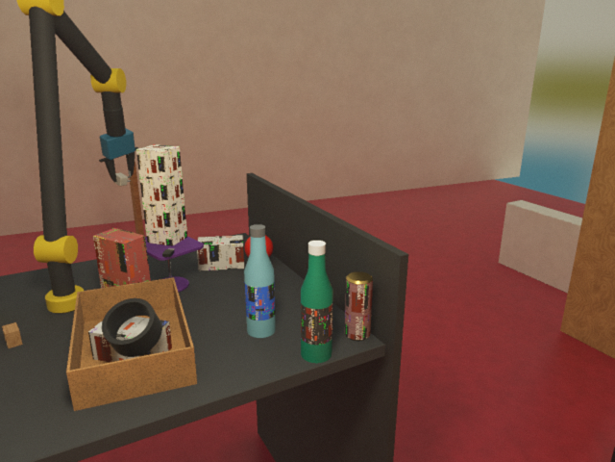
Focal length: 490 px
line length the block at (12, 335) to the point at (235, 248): 0.55 meters
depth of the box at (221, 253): 1.32 meters
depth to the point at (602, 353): 2.41 meters
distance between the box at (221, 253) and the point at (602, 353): 2.06 meters
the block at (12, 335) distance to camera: 0.98 meters
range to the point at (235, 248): 1.32 meters
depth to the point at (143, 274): 1.13 meters
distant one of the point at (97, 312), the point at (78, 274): the point at (78, 274)
